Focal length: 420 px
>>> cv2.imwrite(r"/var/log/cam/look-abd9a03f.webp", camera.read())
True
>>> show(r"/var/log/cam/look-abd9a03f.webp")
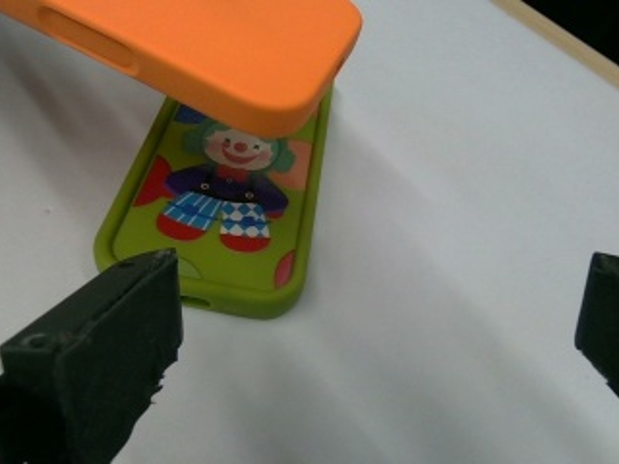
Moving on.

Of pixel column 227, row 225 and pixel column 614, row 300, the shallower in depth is pixel column 614, row 300.
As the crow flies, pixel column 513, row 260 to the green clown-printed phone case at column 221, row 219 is 0.135 meters.
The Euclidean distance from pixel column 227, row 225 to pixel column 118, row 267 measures 0.089 meters.
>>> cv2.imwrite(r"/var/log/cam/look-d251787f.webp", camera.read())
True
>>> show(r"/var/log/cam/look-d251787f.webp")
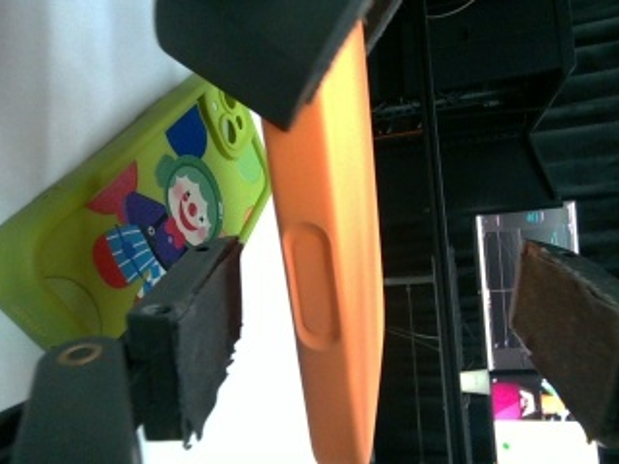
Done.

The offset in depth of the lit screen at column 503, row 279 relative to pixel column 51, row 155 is 1.240 meters.
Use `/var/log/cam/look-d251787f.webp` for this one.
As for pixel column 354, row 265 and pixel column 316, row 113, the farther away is pixel column 354, row 265.
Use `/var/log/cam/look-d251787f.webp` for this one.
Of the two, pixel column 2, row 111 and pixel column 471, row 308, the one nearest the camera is pixel column 2, row 111.
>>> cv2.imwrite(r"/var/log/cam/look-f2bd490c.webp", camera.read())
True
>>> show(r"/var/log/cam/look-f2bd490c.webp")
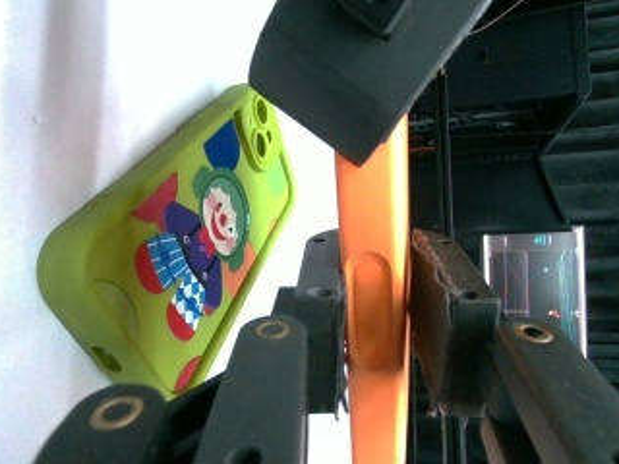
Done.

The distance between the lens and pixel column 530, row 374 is 0.056 meters.
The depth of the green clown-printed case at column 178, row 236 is 0.154 meters.
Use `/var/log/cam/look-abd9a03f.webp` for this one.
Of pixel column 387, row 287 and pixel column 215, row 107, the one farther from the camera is pixel column 387, row 287.
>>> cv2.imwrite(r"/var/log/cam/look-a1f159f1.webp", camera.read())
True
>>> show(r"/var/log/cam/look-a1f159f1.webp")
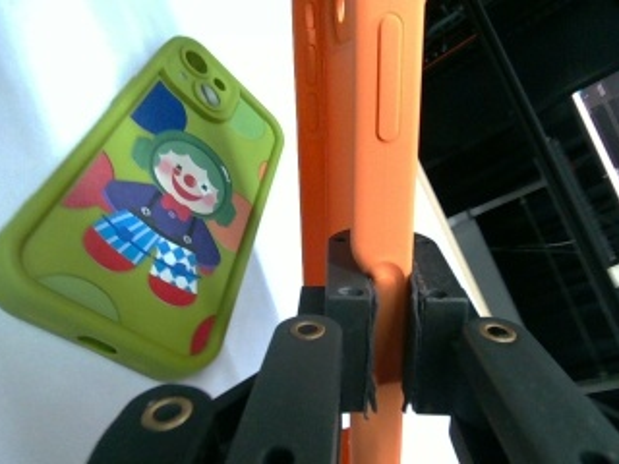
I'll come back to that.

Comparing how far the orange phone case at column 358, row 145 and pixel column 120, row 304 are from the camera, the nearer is the orange phone case at column 358, row 145.
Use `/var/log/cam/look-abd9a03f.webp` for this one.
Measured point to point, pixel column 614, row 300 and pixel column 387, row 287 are 0.104 meters apart.
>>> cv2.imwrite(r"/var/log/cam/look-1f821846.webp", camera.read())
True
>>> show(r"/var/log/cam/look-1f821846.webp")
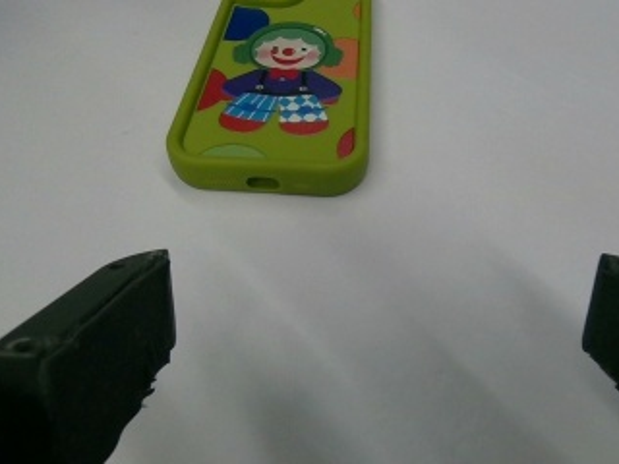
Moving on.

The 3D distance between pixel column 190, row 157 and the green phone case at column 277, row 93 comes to 0.047 meters.
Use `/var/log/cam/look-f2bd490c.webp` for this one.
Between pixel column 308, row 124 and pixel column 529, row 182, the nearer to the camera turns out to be pixel column 308, row 124.
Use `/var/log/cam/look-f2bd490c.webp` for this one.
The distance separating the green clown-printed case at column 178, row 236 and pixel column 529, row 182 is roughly 1.525 meters.
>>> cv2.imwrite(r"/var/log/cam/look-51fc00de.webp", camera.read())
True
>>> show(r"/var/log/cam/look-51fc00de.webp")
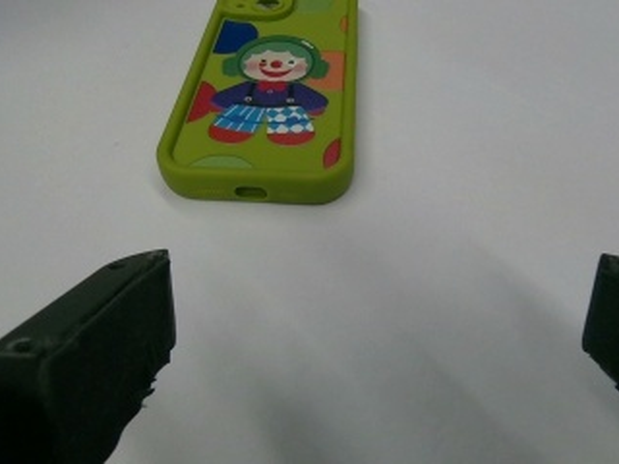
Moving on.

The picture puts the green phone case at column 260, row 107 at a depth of 0.178 meters.
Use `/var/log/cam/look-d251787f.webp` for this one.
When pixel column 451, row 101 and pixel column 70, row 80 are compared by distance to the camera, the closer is pixel column 70, row 80.
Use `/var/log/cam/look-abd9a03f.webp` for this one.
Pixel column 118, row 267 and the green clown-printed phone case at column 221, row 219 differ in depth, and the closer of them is pixel column 118, row 267.
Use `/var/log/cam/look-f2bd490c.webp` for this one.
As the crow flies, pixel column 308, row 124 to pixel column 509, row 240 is 1.426 meters.
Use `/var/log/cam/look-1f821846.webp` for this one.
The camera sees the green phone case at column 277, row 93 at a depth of 0.173 meters.
